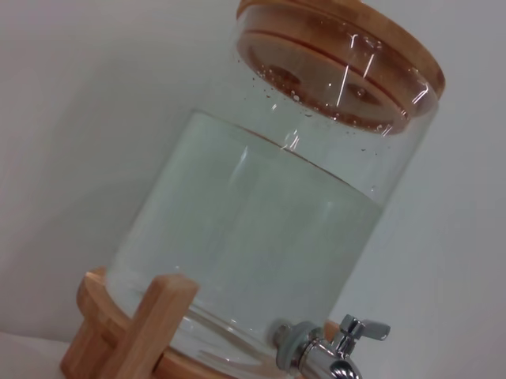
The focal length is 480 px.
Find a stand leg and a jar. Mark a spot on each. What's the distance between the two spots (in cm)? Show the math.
Stand leg: at (169, 296), depth ≈ 22.6 cm
Jar: at (281, 171), depth ≈ 26.6 cm
Difference in the image plane ≈ 8.2 cm
Depth difference = 26.6 - 22.6 = 4.0 cm
Straight-line distance = √(difference in the image plane² + depth difference²) = √(8.2² + 4.0²) = 9.1 cm
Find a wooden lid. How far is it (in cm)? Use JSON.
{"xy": [353, 12], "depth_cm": 25.9}
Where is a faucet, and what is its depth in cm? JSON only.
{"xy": [304, 353], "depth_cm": 27.2}
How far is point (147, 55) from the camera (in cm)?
40.2
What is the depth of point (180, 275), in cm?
24.5
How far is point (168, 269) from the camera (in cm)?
28.0
